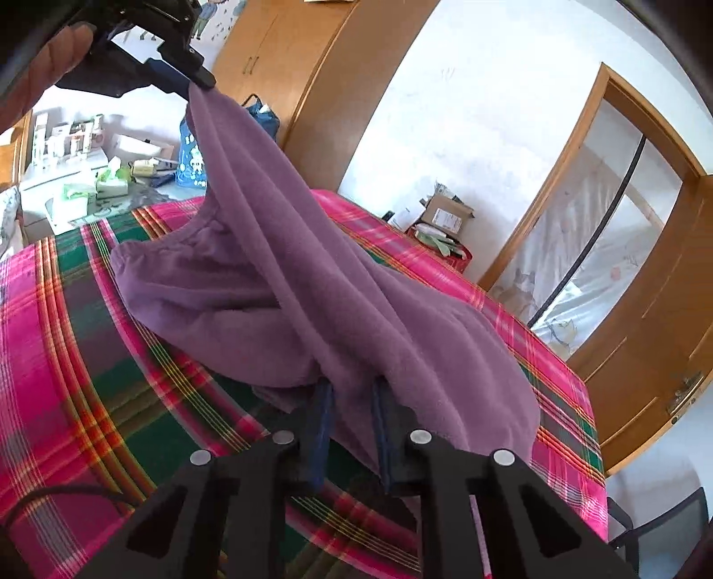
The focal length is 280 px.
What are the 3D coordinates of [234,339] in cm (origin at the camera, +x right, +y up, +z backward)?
(-7.0, -1.6, -14.9)

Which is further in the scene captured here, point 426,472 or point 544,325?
point 544,325

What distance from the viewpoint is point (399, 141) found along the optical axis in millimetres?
1208

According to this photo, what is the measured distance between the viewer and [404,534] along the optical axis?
0.128 meters

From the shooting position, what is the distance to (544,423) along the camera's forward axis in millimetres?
271

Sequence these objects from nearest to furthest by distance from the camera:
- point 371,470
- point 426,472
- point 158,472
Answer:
point 426,472 → point 158,472 → point 371,470

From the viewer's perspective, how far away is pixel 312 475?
0.206ft

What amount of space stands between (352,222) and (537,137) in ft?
3.764

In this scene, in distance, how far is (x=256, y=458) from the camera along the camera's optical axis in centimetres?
6.5

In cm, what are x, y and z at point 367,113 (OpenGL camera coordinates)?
(7.6, 105.1, -116.0)

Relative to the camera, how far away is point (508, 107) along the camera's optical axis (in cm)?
86.4

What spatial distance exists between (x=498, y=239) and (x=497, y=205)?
167 millimetres

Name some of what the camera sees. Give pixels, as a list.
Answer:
- plaid cloth [67,356]
- purple garment [285,276]

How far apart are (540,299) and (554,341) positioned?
0.308 meters

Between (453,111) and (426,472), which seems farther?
(453,111)

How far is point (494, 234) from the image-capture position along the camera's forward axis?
116.1cm

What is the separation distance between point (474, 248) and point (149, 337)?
53.32 inches

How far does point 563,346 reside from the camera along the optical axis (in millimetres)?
1372
